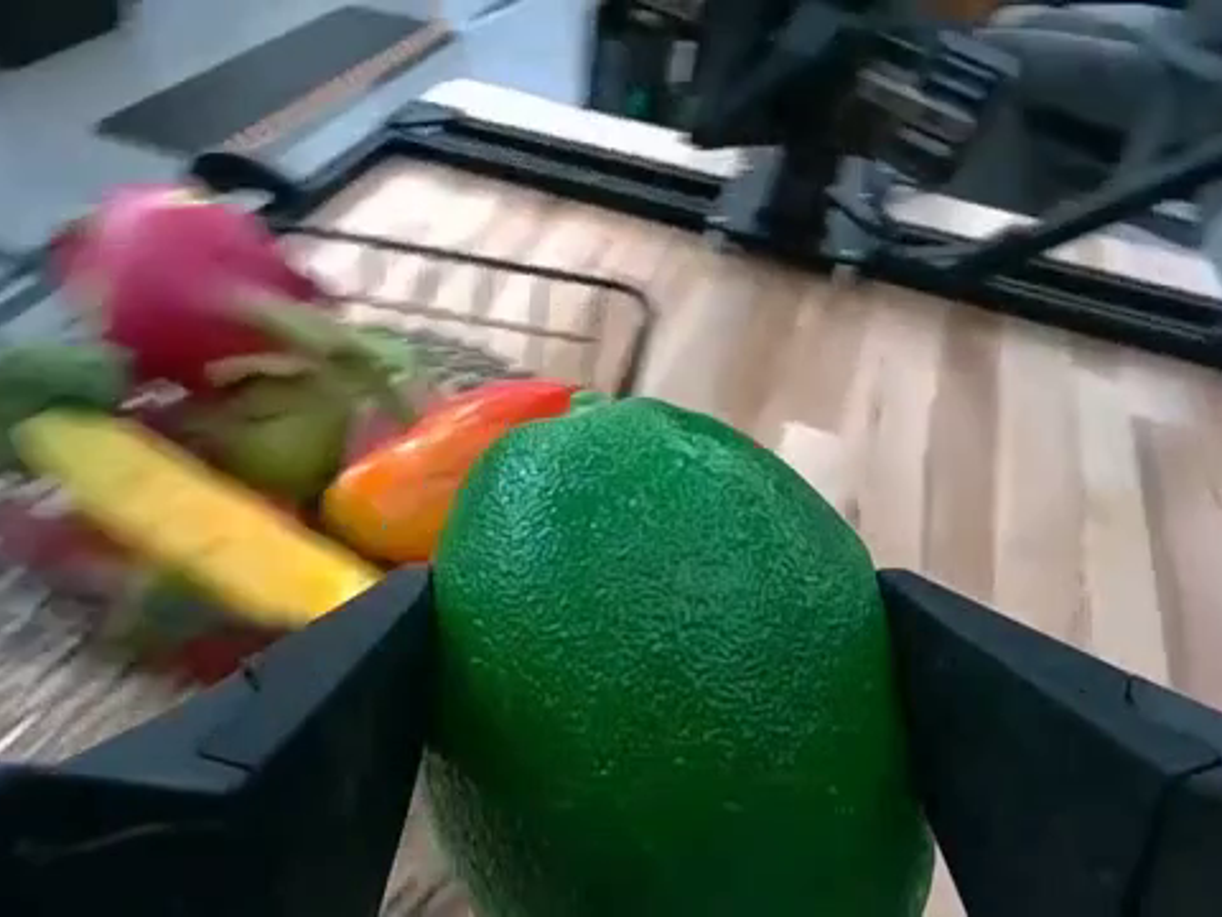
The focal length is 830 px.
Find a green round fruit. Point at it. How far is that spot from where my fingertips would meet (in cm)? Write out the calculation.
Where the fingertips would meet: at (672, 609), depth ≈ 11.0 cm
Green round fruit: at (668, 762), depth ≈ 8.2 cm
Forward = object depth - fingertip depth = 8.2 - 11.0 = -2.8 cm
Right of the fingertips ≈ -0.3 cm
Down from the fingertips ≈ 1.0 cm
Distance = sqrt(forward^2 + right^2 + down^2) = sqrt((-2.8)^2 + (-0.3)^2 + 1.0^2) = 3.0 cm
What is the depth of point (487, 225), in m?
0.669
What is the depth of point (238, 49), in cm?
299.5
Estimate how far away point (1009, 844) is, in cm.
7.6
